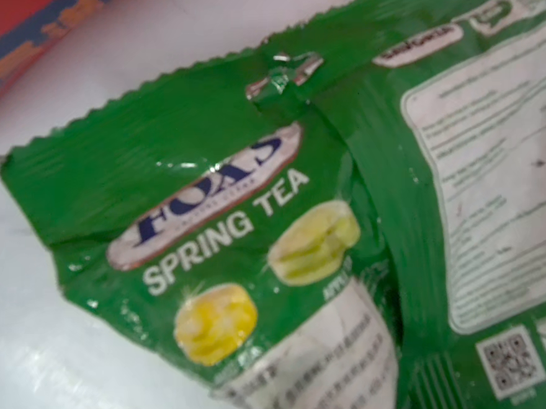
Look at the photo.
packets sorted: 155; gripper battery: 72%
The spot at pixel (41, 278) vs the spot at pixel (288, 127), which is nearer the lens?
The spot at pixel (288, 127).
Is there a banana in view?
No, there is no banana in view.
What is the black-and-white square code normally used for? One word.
Scanning
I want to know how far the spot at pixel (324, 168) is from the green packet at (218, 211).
22 mm.
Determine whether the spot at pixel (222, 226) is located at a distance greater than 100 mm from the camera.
No.
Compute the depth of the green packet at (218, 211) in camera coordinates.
75 mm.
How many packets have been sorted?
155 packets
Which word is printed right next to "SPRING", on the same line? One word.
Tea
